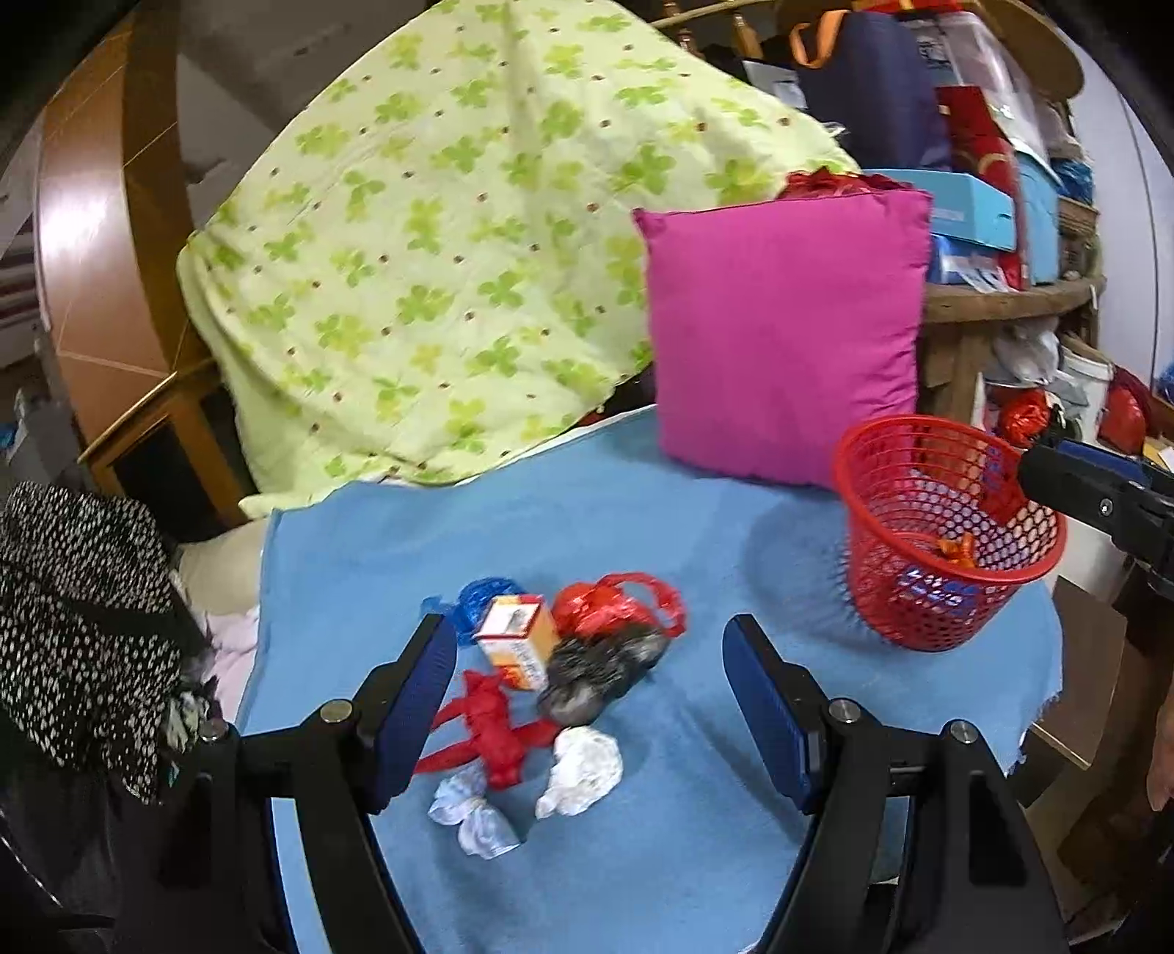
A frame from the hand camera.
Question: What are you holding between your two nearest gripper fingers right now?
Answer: Nothing

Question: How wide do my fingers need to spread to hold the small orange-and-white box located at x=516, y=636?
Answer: It's about 65 mm across.

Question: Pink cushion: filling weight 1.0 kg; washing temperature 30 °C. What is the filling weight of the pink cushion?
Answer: 1.0 kg

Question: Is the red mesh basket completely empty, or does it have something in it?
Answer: It has something in it

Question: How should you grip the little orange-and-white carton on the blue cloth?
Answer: Close gently on two opposite sides so that the carton isn't crushed.

